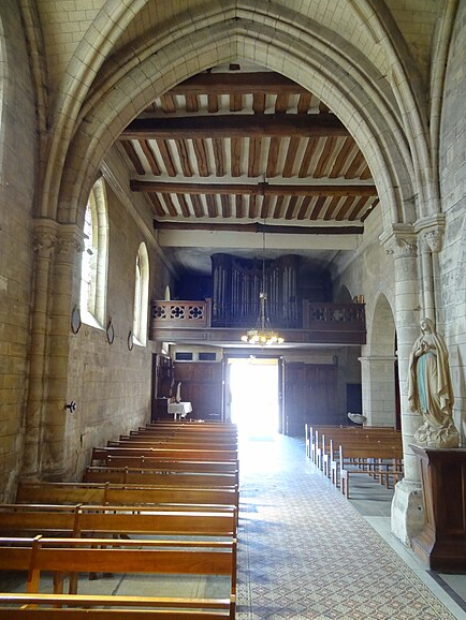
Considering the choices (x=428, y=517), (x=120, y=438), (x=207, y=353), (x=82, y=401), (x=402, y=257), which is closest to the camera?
(x=428, y=517)

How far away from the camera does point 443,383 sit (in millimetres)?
4772

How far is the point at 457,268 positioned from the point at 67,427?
15.8 ft

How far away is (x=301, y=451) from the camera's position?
11947 millimetres

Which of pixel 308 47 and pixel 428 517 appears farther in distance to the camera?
pixel 308 47

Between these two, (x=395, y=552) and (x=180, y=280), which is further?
(x=180, y=280)

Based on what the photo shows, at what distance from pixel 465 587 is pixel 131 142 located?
842cm

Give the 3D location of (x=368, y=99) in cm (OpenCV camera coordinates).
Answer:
(175, -272, 596)

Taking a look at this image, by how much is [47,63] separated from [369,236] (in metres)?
8.90

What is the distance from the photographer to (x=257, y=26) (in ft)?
19.9

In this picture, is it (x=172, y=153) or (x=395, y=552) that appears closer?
(x=395, y=552)

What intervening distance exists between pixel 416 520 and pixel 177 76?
246 inches

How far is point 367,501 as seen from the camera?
7.02 m

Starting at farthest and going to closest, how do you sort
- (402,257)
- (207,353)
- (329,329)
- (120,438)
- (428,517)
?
(207,353) > (329,329) > (120,438) > (402,257) > (428,517)

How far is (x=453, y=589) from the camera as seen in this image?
4024 millimetres

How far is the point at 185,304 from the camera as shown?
12.4 meters

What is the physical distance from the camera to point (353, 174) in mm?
9968

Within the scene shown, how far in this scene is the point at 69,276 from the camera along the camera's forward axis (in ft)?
18.2

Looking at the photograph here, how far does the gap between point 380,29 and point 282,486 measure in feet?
22.4

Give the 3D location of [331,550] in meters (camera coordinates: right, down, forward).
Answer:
(1.03, 2.53, 4.87)

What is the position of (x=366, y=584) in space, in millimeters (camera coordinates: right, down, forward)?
(1169, 2399, 4060)

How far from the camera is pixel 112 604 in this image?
7.36 feet

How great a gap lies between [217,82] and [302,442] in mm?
10169
